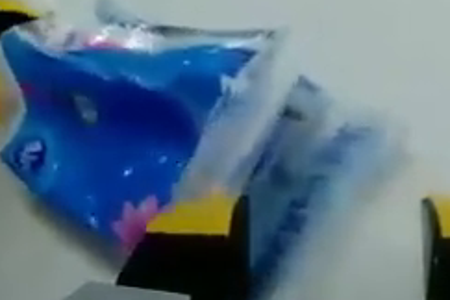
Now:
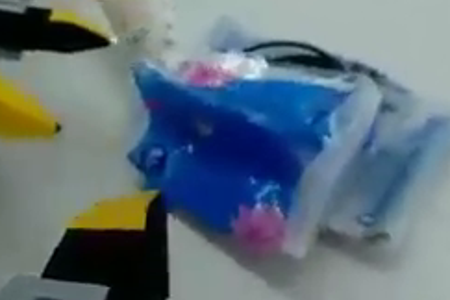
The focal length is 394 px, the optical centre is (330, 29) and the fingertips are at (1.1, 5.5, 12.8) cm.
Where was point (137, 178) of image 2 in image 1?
[15, 182]
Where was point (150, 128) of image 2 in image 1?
[26, 118]
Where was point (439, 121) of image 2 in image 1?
[356, 133]
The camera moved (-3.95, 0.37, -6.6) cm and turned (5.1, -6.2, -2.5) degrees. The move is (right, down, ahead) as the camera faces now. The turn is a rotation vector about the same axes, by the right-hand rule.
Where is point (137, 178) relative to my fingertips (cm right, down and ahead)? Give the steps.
In image 1: (15, 182)
Lens distortion: too large to triangulate
Depth ≈ 22.9 cm
Right of the camera ≈ -13.0 cm
Down from the camera ≈ 10.1 cm
From the fingertips = (right, down, depth) - fingertips = (-13.0, 10.1, 22.9) - (1.1, 5.5, 12.8) = (-14.1, 4.6, 10.1) cm
Between the fingers? no
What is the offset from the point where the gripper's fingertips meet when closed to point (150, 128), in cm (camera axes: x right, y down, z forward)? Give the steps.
In image 1: (26, 118)
Lens distortion: too large to triangulate
Depth ≈ 22.4 cm
Right of the camera ≈ -11.3 cm
Down from the camera ≈ 6.2 cm
From the fingertips = (right, down, depth) - fingertips = (-11.3, 6.2, 22.4) - (1.1, 5.5, 12.8) = (-12.4, 0.7, 9.6) cm
Between the fingers? no
